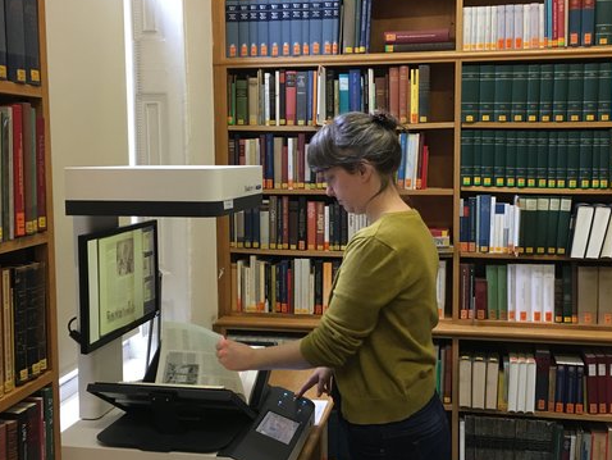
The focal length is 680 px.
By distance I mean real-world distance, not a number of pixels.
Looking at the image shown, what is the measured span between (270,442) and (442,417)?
47cm

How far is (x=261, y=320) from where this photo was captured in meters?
3.11

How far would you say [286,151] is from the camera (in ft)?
10.3

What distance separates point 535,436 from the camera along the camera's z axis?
2.95m

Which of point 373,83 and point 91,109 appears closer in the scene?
point 91,109

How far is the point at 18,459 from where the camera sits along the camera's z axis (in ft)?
4.50

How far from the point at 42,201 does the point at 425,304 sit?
2.98ft

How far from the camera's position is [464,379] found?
2.99m

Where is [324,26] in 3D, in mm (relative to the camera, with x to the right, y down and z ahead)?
(84, -920, 3039)

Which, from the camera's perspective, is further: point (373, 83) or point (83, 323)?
point (373, 83)

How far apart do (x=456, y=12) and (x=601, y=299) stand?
1391 millimetres

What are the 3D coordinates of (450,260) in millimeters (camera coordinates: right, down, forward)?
(671, 143, 3142)

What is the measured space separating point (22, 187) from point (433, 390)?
110 centimetres

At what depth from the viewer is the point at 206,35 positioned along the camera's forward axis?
9.81 feet

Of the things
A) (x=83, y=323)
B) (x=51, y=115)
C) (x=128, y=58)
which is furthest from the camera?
(x=128, y=58)

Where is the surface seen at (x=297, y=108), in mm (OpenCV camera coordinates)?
(-38, -556, 3082)

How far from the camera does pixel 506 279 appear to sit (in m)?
2.99

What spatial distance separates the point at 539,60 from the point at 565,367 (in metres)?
1.32

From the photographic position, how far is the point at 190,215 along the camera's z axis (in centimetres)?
156

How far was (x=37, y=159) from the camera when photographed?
1383mm

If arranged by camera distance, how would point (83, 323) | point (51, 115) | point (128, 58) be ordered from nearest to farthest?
point (83, 323) < point (51, 115) < point (128, 58)

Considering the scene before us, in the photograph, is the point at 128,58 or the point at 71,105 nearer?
the point at 71,105

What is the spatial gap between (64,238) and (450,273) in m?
1.75
